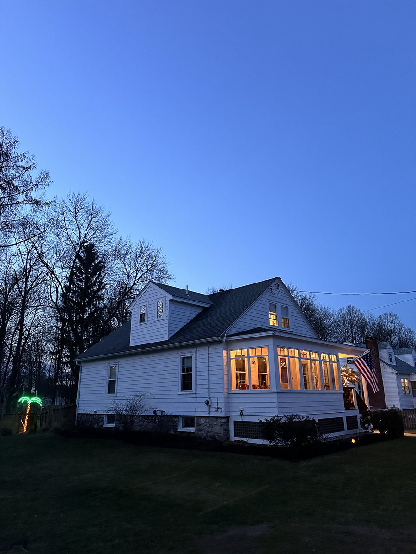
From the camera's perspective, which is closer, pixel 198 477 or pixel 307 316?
pixel 198 477

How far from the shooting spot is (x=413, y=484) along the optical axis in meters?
7.94

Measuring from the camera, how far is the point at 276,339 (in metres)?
13.3

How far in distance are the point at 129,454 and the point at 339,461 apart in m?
7.12

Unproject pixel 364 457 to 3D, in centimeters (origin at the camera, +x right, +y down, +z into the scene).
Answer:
(466, 536, 1098)

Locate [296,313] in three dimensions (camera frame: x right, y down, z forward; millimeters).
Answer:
(4693, 1914, 19516)

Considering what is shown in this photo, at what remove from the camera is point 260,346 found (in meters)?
13.5

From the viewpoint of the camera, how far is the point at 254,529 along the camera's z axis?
5.64 metres

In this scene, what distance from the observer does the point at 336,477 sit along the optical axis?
8.76 metres

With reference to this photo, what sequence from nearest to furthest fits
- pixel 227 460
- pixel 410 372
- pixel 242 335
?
pixel 227 460, pixel 242 335, pixel 410 372

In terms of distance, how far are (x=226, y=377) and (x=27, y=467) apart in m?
7.16

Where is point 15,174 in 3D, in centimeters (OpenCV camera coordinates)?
(-596, -317, 1146)

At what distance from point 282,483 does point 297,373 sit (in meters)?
5.95

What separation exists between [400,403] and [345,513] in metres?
27.1

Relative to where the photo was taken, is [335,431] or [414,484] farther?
[335,431]

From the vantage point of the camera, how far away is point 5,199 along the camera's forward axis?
1137 cm

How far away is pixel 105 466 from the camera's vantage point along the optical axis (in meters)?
11.4

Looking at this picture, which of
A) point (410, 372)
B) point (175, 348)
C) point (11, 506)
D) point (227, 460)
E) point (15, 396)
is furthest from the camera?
point (15, 396)

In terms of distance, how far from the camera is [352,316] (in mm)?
55812

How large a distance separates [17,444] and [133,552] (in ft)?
45.3

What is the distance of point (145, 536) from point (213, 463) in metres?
5.62

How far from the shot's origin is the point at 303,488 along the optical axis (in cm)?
797

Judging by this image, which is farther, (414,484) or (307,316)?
(307,316)
